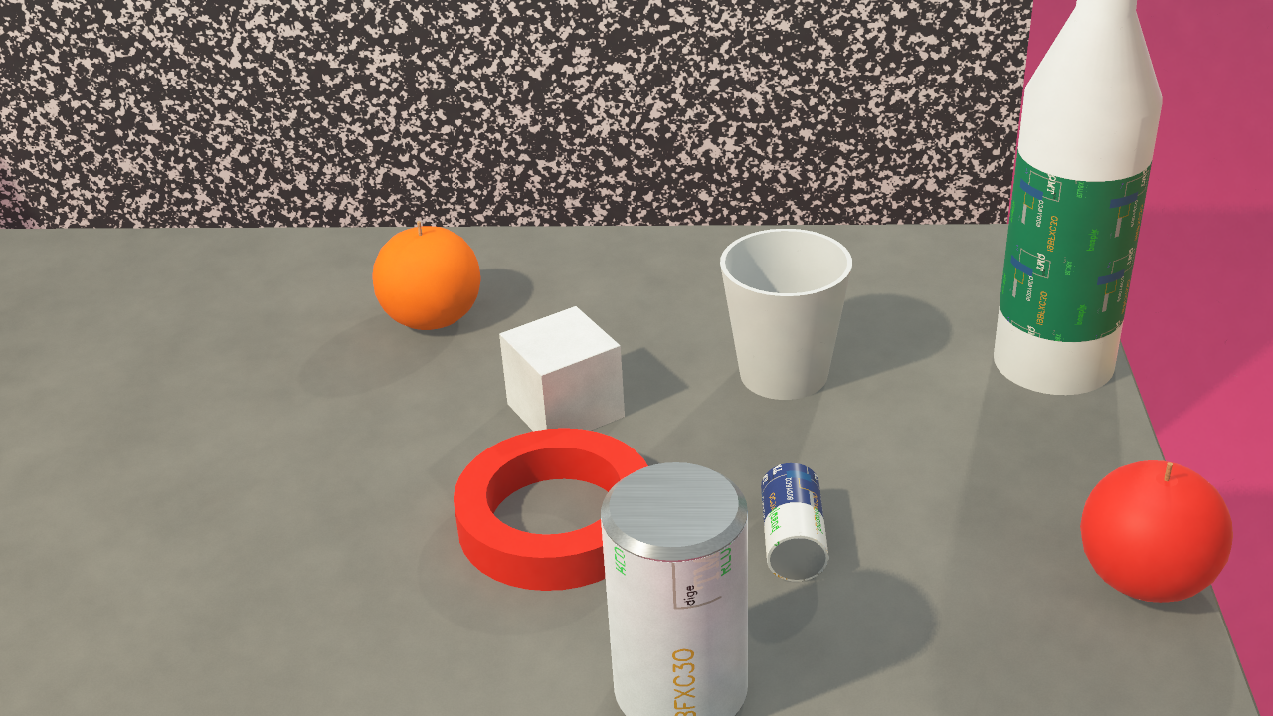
distance from the battery seen at 794,522 to the cube seen at 563,373 is roughly 176 millimetres
The battery seen at 794,522 lies at roughly 758 millimetres from the camera.
The surface at 791,321 lies at roughly 859 millimetres from the camera.
distance from the can seen at 677,591 to the surface at 25,567 is roughly 406 millimetres
